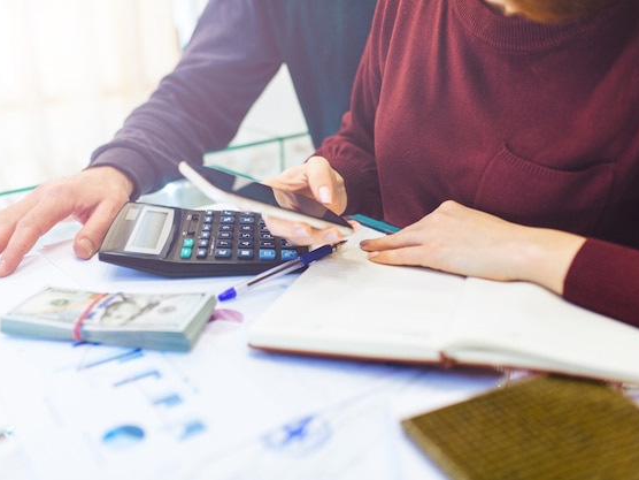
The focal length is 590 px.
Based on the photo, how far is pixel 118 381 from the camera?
1.33 ft

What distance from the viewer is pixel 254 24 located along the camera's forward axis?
1067 millimetres

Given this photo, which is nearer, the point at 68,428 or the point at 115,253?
the point at 68,428

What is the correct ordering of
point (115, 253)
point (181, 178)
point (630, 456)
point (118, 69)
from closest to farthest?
point (630, 456) → point (115, 253) → point (181, 178) → point (118, 69)

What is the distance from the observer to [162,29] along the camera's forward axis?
1.50m

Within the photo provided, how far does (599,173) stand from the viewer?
0.62 meters

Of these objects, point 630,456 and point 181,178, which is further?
point 181,178

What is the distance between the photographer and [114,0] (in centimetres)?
141

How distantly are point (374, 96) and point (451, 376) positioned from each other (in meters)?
0.53

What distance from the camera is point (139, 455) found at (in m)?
0.34

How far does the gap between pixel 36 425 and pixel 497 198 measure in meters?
0.50

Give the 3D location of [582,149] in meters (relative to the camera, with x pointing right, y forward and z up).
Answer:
(0.27, 0.62, 0.09)

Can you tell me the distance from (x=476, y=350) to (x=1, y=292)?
44 centimetres

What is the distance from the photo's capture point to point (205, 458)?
0.33 meters

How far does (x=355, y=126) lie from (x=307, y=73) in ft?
0.91

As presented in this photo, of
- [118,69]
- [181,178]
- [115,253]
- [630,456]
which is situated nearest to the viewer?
[630,456]

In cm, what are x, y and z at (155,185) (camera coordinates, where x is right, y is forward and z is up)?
(-23, 85, 8)

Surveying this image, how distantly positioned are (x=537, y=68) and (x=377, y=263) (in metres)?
0.28

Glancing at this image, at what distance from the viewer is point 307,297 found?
19.0 inches

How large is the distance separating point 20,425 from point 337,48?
840mm

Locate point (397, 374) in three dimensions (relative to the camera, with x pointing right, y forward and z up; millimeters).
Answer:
(54, 415, -94)

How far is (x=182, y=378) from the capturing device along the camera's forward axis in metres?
0.41

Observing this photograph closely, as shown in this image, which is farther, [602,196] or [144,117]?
[144,117]
